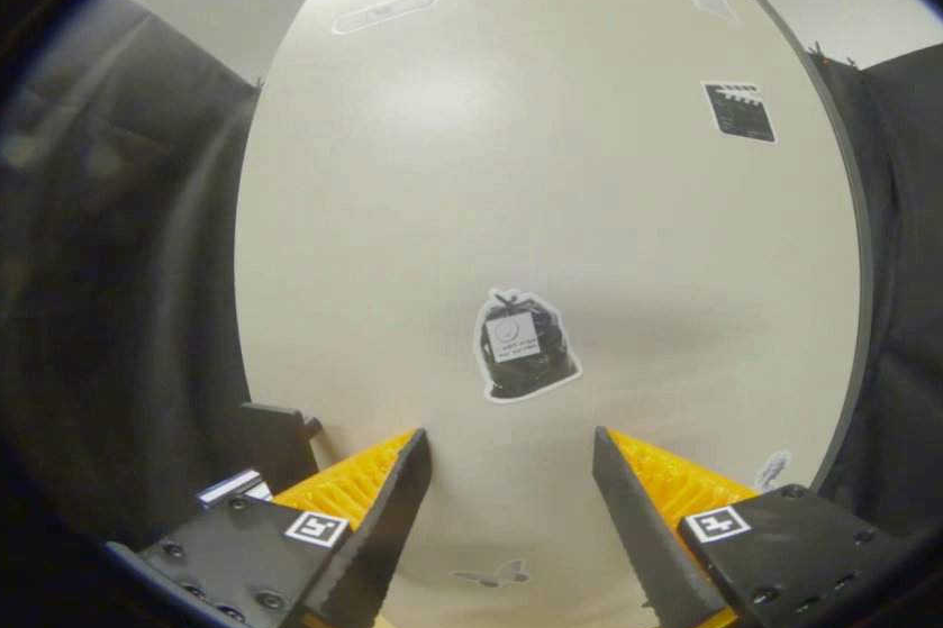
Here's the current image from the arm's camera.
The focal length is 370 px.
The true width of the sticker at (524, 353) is 4cm.
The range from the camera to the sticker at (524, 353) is 15cm.
